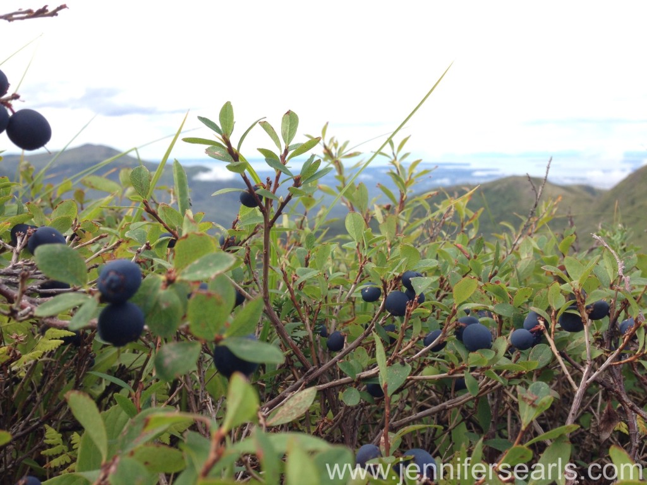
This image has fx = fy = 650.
Judging from the image, how far is the green leaf located at (89, 419) from the blueberry located at (120, 323) in centimeters? No need to be exact.
2cm

Estimate depth: the blueberry located at (120, 323). In centimeters, please. No need to be exact.
12cm

Tell me how far into the scene the blueberry cluster located at (118, 305) sits, measured from the camera. In centimeters, please. No need to be exact.
13cm

What's the depth to the green leaf located at (89, 419) in centimeters? No need to be exact.
13cm

